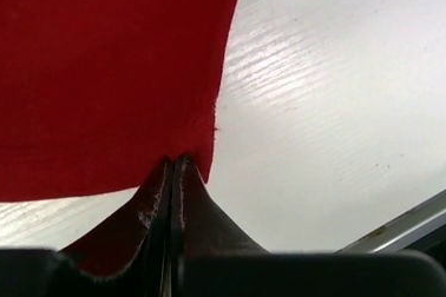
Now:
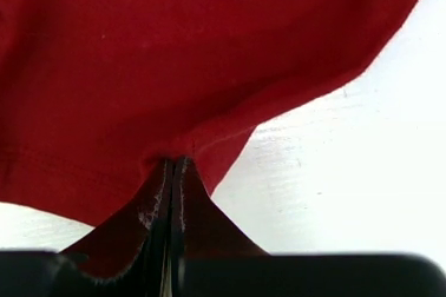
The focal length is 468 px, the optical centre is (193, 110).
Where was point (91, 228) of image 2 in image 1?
[24, 201]
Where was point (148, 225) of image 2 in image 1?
on the gripper
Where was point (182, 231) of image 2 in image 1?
on the gripper
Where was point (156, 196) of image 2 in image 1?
on the gripper
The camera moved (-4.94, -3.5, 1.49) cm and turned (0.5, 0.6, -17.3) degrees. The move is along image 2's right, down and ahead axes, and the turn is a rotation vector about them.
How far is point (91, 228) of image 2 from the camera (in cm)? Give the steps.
In image 1: (24, 201)
Lens distortion: small
Without the rotation = (24, 201) rotated by (-0.5, -0.6, 17.3) degrees = (-2, 150)
Parallax in x = -2 - 91 = -93 px
Pixels from centre = -2 - 193 = -195 px
Depth = (focal length * move right - pixels from centre * move ahead) / parallax = (468 * (-4.94) - (-195) * 1.49) / (-93) = (-2311.92 - (-290.55)) / (-93) = -2021.37 / (-93) = 21.7 cm
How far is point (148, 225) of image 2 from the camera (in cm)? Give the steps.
In image 1: it moves with the camera, so can't triangulate
Depth ~ 9.3 cm
